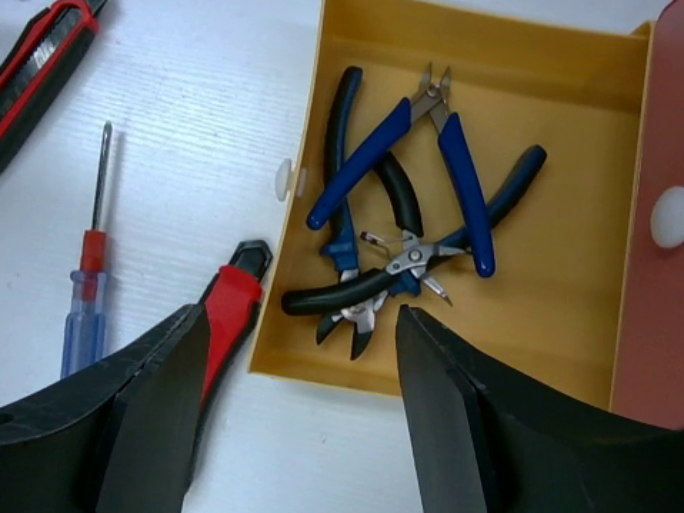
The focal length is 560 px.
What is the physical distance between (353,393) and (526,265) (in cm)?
11.5

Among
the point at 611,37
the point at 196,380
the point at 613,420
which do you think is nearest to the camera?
the point at 613,420

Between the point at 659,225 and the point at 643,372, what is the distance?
5.5 cm

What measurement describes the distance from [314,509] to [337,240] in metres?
0.14

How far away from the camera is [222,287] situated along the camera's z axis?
0.29 meters

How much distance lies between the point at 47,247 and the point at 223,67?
0.463 feet

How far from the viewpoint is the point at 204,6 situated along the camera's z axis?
1.021ft

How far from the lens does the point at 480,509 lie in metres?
0.08

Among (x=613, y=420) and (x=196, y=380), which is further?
(x=196, y=380)

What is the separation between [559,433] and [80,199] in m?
0.30

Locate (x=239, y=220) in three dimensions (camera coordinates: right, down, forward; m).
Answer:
(-0.057, -0.020, 0.307)

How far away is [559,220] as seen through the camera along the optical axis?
31.0 centimetres

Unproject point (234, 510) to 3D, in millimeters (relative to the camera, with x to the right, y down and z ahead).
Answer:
(-58, 136, 301)

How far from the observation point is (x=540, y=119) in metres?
0.31

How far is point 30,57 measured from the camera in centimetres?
29.3

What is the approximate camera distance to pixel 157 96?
308mm

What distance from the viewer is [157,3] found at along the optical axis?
31.0 centimetres

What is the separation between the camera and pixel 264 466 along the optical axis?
303 mm

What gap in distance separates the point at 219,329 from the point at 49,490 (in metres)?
0.23

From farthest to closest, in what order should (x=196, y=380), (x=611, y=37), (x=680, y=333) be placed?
(x=611, y=37), (x=680, y=333), (x=196, y=380)

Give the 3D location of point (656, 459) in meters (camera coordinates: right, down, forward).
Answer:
(0.024, 0.015, 0.044)

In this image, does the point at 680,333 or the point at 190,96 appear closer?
the point at 680,333

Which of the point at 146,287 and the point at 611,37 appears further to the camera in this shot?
the point at 146,287
